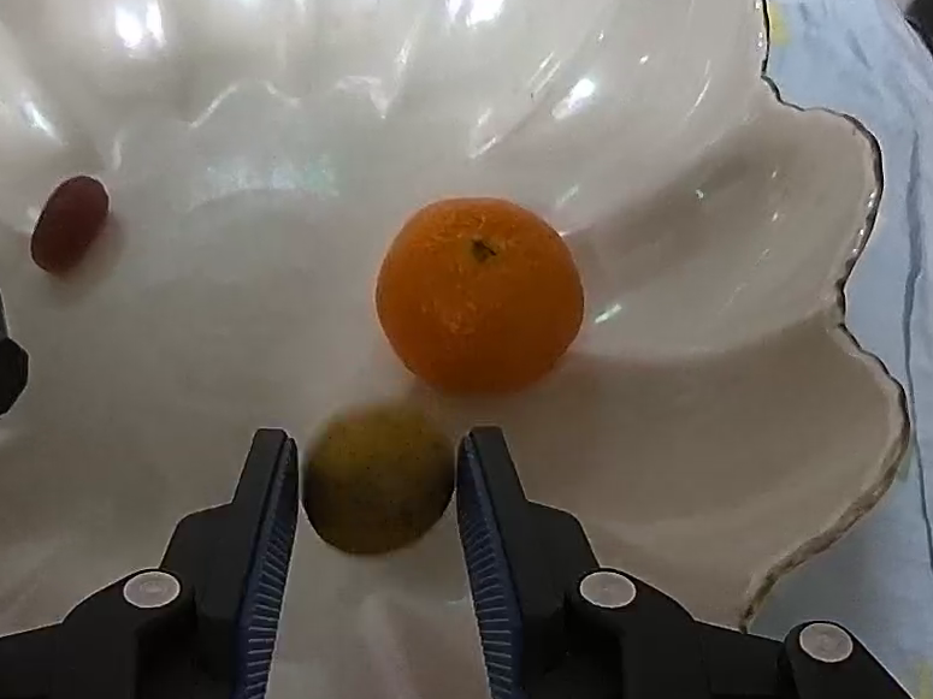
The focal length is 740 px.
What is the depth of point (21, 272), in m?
0.210
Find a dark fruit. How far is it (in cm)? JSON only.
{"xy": [75, 211], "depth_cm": 20.8}
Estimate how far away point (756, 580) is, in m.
0.098
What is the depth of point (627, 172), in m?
0.186
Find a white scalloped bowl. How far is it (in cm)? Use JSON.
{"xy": [276, 64], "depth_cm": 24.3}
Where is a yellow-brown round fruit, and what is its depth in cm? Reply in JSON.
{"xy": [382, 461], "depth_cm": 11.0}
